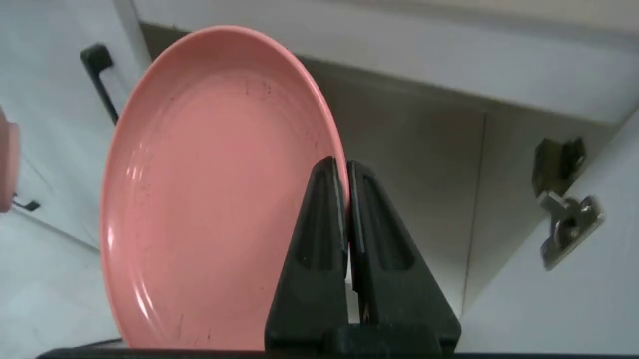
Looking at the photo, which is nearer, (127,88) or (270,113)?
(270,113)

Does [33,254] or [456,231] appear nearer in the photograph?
[456,231]

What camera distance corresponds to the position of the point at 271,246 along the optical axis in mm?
162

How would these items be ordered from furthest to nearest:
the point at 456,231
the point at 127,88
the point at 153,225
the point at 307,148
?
the point at 456,231 → the point at 127,88 → the point at 153,225 → the point at 307,148

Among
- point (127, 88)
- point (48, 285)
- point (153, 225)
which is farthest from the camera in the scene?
point (48, 285)

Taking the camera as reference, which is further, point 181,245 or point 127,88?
point 127,88

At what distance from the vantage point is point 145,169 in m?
0.210

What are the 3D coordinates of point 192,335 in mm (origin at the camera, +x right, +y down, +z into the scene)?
(-69, 86, 179)

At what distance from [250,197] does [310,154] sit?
0.044 meters

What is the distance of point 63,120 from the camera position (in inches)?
15.21

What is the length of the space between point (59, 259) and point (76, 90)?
0.826 meters

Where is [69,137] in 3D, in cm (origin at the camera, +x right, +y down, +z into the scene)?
(-31.3, -5.4, 40.9)

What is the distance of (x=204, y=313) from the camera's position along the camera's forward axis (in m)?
0.180

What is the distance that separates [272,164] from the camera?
164 mm

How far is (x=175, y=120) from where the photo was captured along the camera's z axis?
0.646 feet

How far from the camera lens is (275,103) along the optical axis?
0.526 ft

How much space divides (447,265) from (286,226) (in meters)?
0.369

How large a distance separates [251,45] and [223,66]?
0.028 m

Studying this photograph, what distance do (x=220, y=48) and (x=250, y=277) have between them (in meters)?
0.118

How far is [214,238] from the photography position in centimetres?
18.5

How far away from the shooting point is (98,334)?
776 millimetres

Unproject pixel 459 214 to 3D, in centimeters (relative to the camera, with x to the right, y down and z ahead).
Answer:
(22.4, 5.6, 51.7)

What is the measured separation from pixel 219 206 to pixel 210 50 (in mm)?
84
